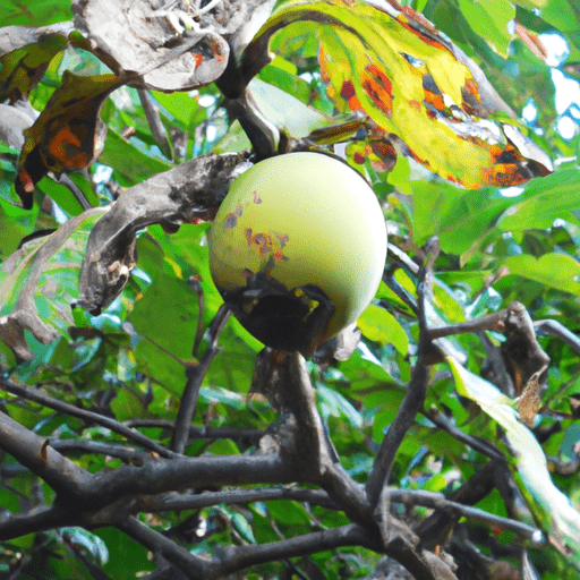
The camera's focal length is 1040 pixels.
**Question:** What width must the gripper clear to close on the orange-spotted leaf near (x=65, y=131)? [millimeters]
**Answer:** 26 mm

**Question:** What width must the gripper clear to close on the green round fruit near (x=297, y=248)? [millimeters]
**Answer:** 64 mm

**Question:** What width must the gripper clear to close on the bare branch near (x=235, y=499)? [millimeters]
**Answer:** 6 mm

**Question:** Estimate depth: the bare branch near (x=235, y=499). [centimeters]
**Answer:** 46.8 cm

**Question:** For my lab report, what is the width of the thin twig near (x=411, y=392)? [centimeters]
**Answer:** 0.7 cm

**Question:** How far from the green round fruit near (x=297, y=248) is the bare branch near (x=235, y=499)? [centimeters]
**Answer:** 17.3 cm

